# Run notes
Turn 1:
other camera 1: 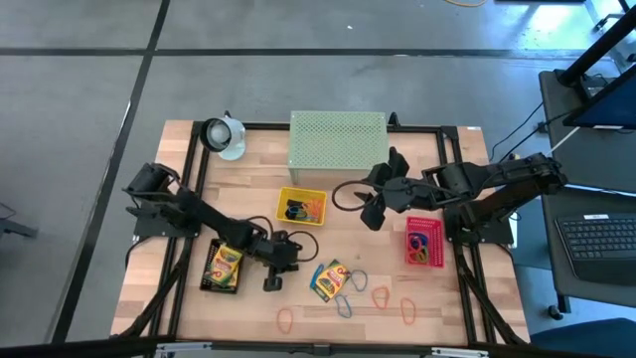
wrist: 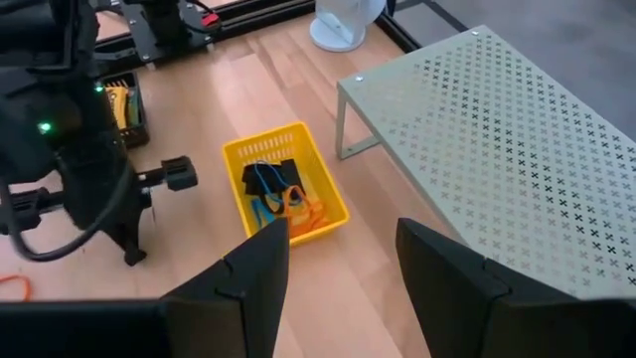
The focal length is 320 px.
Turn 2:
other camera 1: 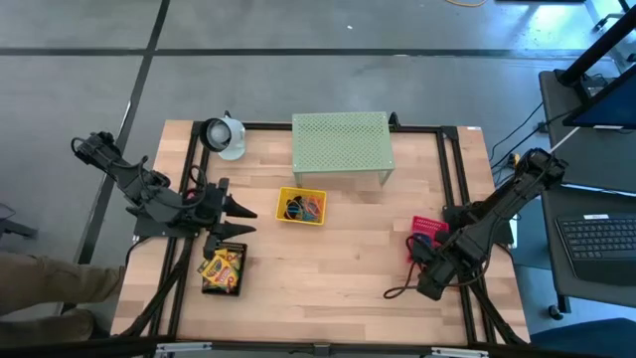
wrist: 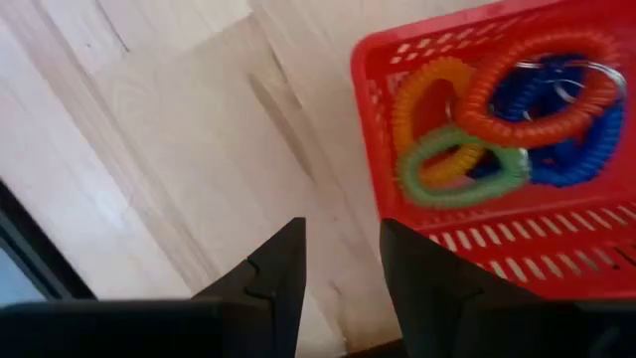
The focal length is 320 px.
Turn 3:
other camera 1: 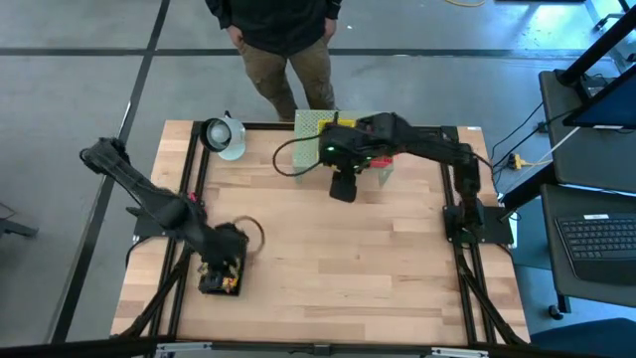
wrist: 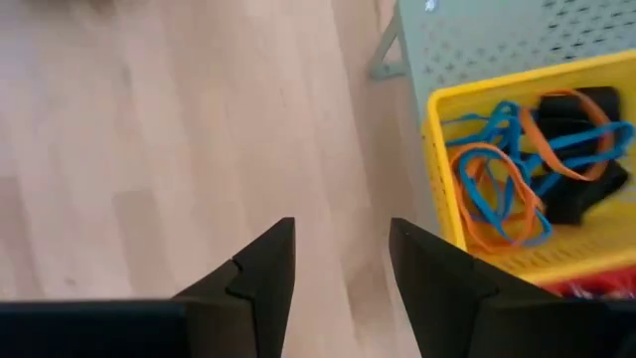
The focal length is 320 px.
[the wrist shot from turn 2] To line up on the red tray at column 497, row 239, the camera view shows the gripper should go down.
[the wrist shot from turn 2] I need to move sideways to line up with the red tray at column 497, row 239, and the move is 8.0 centimeters right.
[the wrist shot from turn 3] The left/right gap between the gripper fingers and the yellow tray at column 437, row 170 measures 6.2 centimeters right.
